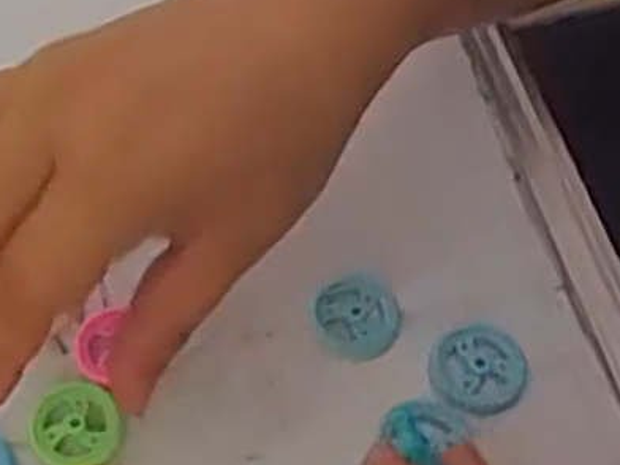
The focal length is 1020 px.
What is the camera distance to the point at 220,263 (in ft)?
0.90

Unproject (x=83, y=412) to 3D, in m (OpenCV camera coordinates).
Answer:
(-0.072, 0.057, 0.316)

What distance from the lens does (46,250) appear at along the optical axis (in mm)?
246

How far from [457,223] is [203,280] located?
27.5 cm

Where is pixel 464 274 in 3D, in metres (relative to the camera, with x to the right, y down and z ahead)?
(0.077, 0.021, 0.525)

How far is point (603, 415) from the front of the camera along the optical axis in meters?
0.33

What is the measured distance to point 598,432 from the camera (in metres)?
0.33

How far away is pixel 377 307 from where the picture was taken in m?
0.34

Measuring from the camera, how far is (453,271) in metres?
0.53

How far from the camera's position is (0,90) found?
270 mm

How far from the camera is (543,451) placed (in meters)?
0.33

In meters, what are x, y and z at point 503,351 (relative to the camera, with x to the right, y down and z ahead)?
(0.062, 0.038, 0.335)

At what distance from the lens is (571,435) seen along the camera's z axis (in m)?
0.33
